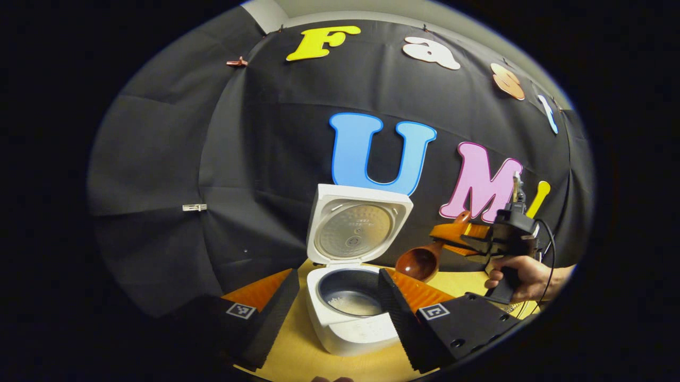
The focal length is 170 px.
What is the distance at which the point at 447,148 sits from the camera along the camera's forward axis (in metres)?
0.453

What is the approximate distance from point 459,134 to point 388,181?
12.60 inches

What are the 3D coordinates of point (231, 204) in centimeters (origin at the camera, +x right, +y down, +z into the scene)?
(-42.3, 3.9, 57.3)

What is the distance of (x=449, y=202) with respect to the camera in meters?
0.504

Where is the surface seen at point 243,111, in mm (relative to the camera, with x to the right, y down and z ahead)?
(-377, -379, 514)

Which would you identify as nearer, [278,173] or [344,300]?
[344,300]

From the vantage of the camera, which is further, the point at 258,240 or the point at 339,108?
the point at 258,240

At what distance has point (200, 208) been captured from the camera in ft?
1.470

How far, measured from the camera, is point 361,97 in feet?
1.496

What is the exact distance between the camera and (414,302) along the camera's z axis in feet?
0.258

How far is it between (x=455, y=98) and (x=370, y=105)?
1.040ft

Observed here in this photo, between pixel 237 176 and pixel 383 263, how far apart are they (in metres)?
0.715

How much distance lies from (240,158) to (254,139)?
0.333 ft

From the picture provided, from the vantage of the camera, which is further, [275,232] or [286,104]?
[275,232]

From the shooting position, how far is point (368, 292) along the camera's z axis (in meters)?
0.424

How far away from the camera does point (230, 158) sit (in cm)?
54.0

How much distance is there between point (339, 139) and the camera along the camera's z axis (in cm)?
50.6

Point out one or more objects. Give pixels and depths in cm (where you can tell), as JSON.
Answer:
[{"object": "white rice cooker", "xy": [350, 318], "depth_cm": 25.4}, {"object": "yellow wooden desk", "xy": [297, 355]}]
